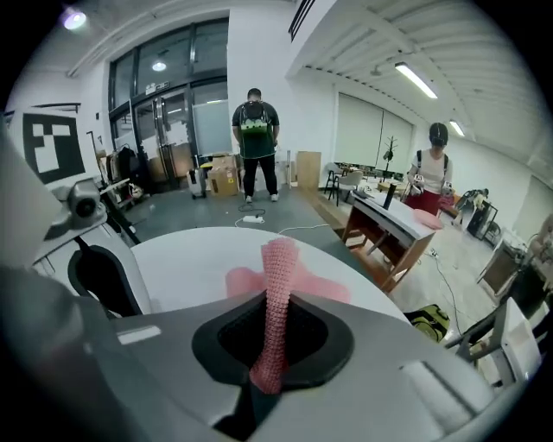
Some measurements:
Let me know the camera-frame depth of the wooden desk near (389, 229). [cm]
69.1
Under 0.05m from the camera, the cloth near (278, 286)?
No.
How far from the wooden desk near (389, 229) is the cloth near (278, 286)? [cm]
95.3
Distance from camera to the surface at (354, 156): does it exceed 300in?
No.
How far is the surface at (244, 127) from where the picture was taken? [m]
1.335
